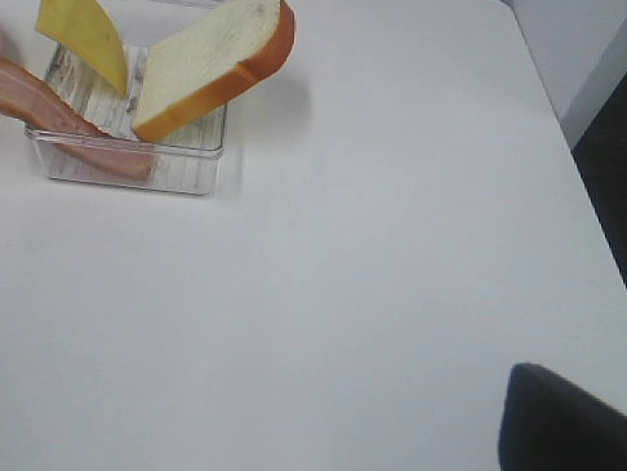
(1) Always grabbing the leftmost remaining item in view, which of the yellow cheese slice @ (x=72, y=18) or the bread slice @ (x=239, y=44) gets picked second?
Solution: the bread slice
(2) To get the reddish-brown bacon strip farther from the gripper, should someone slide it right or left in the camera image?
Solution: left
(3) If the camera were rotated 180 degrees about its viewing axis, would the reddish-brown bacon strip appear to the right of the gripper?
Solution: yes
(4) For an arm entering from the left edge of the camera's view, which of the bread slice @ (x=239, y=44) or the yellow cheese slice @ (x=72, y=18) is first in line?
Solution: the yellow cheese slice
